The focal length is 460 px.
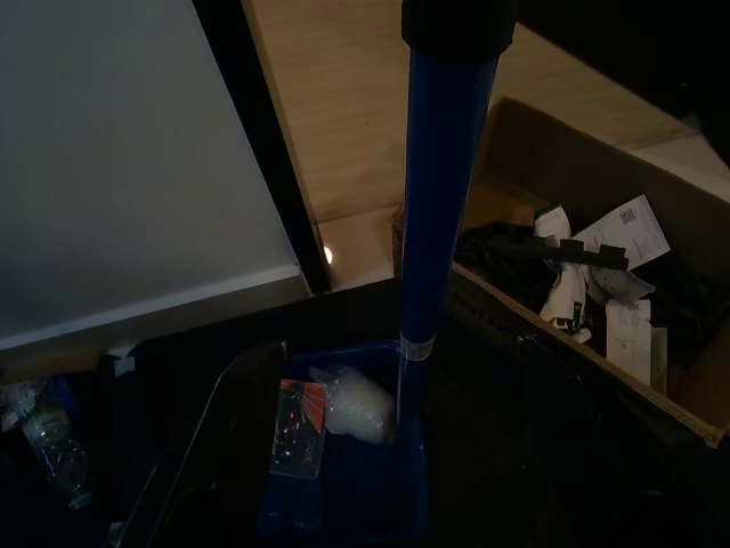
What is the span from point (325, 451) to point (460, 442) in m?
0.177

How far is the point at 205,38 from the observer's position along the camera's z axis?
350 mm

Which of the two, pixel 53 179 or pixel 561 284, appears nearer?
pixel 53 179

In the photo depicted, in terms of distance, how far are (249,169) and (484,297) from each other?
0.307 m

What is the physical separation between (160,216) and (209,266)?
120 millimetres

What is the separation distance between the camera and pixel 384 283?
730 mm

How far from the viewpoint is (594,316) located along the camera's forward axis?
0.623 m

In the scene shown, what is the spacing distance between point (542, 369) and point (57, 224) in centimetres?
52.4

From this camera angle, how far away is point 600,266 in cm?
59.9

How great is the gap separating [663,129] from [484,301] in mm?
548

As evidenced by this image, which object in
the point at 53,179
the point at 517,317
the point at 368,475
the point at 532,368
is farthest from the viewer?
the point at 368,475

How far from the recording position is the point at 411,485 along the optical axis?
578mm

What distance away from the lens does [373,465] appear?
60.3cm

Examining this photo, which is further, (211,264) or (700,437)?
(211,264)

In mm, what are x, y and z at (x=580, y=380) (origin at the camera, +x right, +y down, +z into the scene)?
(39, 20, 84)

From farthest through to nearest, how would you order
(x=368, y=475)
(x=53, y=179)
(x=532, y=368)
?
(x=368, y=475)
(x=53, y=179)
(x=532, y=368)

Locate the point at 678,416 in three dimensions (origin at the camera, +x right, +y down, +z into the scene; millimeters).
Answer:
(302, 139, 446)

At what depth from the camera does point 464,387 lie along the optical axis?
643mm

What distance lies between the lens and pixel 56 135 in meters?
0.391

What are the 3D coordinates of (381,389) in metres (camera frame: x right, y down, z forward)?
(0.023, 0.154, 0.604)

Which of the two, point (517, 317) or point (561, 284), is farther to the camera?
point (561, 284)

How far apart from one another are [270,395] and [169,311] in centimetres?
61.7

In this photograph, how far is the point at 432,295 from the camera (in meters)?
0.179
